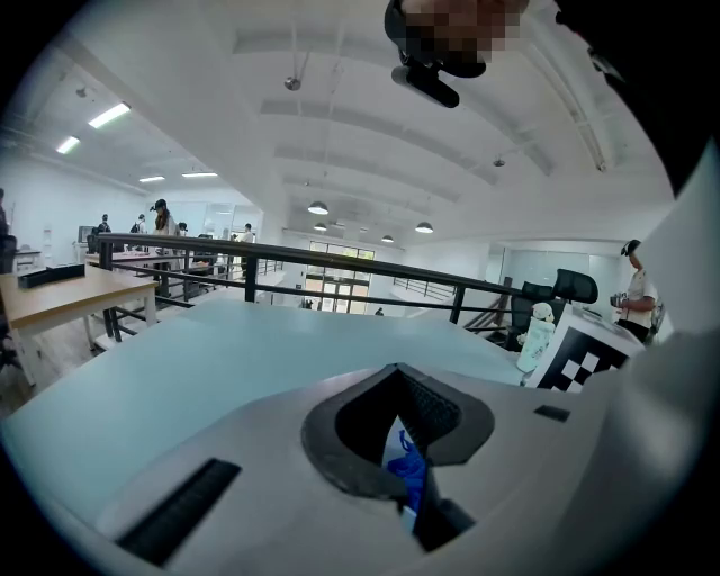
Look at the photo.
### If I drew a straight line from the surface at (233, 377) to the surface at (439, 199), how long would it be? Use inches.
249.4

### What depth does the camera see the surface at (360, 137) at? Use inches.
121.8

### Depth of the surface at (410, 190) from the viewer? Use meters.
4.899

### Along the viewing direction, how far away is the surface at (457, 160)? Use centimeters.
308.3

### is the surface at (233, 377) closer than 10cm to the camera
nope

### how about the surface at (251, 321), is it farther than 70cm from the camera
nope

